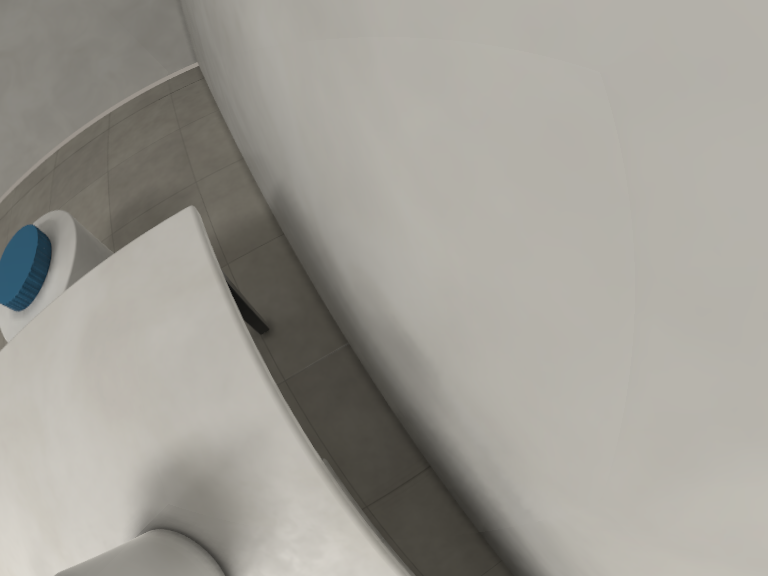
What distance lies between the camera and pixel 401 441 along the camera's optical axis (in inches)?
45.25

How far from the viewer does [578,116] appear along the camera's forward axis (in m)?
0.105

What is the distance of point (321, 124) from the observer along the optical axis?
1.179 ft

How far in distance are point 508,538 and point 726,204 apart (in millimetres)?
919

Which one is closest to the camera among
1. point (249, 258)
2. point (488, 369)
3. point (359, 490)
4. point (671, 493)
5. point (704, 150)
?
point (704, 150)

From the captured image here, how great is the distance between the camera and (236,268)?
4.405 feet

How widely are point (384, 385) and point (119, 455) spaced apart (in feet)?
2.605

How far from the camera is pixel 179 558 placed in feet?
0.892

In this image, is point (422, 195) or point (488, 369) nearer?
point (422, 195)

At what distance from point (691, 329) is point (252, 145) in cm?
123.2

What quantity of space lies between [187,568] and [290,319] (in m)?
1.062

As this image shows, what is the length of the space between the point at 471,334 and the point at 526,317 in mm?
94

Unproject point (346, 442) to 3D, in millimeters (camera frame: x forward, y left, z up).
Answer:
(1128, 144, -595)

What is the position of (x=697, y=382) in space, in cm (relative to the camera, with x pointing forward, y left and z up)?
(9.7, -15.3, -4.6)

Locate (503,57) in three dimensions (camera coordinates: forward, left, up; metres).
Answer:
(0.117, -0.057, 0.110)

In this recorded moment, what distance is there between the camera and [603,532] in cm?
21.6

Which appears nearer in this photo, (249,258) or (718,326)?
(718,326)

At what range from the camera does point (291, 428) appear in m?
0.438

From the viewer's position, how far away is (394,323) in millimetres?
522

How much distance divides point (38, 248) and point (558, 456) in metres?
1.274

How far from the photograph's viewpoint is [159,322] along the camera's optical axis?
46.9 cm

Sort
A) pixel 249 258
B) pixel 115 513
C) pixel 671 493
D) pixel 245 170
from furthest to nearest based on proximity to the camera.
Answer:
1. pixel 245 170
2. pixel 249 258
3. pixel 115 513
4. pixel 671 493

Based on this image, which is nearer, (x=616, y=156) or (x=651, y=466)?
(x=616, y=156)
